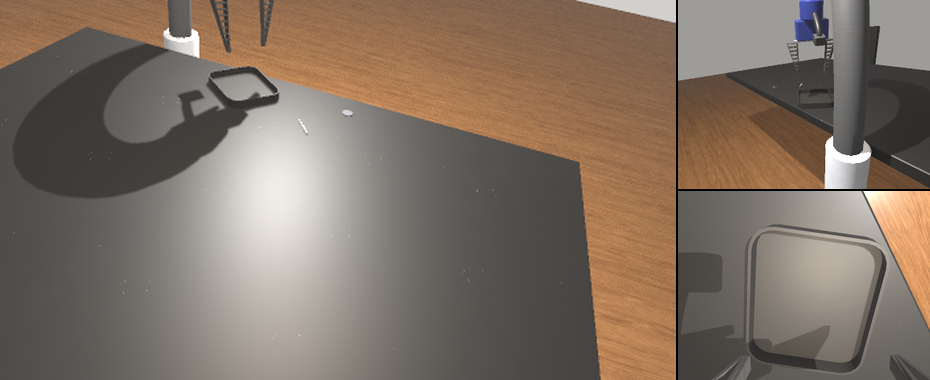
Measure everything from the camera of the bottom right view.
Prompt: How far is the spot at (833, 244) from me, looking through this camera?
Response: about 20.4cm

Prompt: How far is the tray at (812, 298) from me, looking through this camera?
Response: about 22.7cm

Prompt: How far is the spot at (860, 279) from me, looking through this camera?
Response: about 21.4cm

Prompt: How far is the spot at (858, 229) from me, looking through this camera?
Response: about 20.0cm

